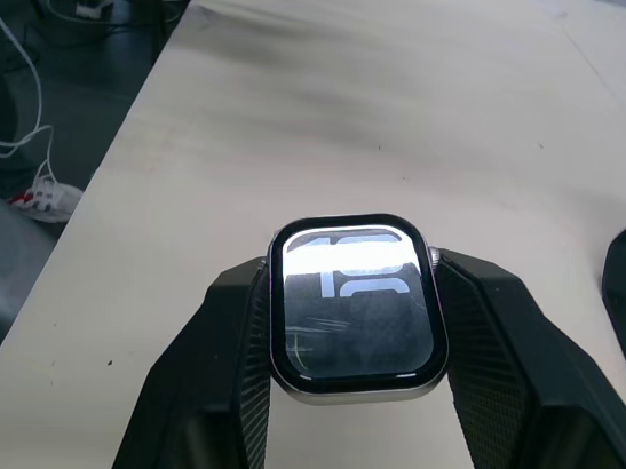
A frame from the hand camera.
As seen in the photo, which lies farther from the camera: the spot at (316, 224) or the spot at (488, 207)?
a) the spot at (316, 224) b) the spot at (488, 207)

b)

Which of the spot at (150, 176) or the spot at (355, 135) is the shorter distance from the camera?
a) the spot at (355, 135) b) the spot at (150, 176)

b)

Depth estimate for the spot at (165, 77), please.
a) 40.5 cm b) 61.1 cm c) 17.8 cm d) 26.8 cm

d)

